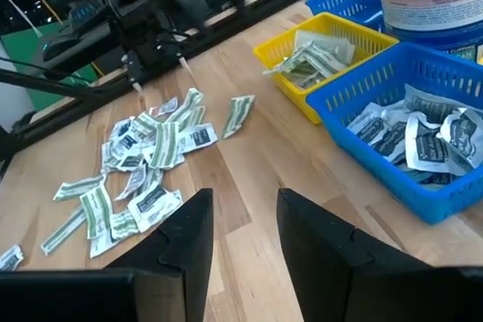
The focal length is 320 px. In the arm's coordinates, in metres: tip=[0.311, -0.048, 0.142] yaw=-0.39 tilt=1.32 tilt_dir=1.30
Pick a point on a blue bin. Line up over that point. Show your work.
Blue bin: at (360, 102)
Where the gripper would land: below the picture
Gap right in the picture ≈ 0.089 m
Gap up in the picture ≈ 0.202 m
Picture right, in the arm's axes = (cos(yaw), sin(yaw)) = (cos(-0.39), sin(-0.39)) = (0.925, -0.380)
Picture up, in the arm's axes = (-sin(yaw), cos(yaw)) = (0.380, 0.925)
Move = gap right · picture right + gap up · picture up = 0.089 · (0.925, -0.380) + 0.202 · (0.380, 0.925) = (0.159, 0.153) m
New position = tip + move = (0.311, -0.048) + (0.159, 0.153) = (0.470, 0.105) m
Distance to move = √(0.159² + 0.153²) = 0.221 m
Already lined up (within 0.02 m)? 0.221 ≥ 0.02, so no
